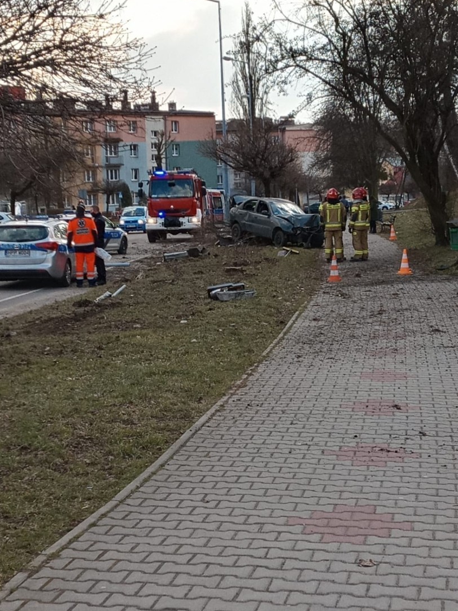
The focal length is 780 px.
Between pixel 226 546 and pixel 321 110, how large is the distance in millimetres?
22685

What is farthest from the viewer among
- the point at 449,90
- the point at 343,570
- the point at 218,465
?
the point at 449,90

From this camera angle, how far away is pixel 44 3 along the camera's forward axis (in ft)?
27.0

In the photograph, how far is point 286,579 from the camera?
3727 millimetres

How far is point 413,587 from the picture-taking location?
142 inches

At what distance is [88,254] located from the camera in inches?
694

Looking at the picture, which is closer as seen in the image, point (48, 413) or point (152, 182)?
point (48, 413)

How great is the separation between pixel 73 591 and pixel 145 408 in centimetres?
352

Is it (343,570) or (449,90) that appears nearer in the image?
(343,570)

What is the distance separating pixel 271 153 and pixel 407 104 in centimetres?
1945

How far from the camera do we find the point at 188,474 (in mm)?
5404

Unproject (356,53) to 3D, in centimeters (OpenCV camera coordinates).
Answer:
(353, -701, 2161)

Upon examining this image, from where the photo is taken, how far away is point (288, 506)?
472 cm

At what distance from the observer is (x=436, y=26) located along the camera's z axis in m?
19.9

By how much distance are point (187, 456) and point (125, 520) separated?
1.25m

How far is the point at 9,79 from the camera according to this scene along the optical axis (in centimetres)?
826

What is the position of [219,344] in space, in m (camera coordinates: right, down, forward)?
(-0.12, 0.51, 10.27)

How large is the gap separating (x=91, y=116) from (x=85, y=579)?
5.93 meters

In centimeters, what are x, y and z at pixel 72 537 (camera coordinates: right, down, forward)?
(-88, 129, 434)

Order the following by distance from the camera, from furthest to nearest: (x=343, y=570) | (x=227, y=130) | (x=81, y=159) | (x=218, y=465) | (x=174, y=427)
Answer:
(x=227, y=130)
(x=81, y=159)
(x=174, y=427)
(x=218, y=465)
(x=343, y=570)

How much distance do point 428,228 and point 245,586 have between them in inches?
1058

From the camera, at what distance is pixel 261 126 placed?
142 ft

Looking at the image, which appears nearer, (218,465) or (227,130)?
(218,465)
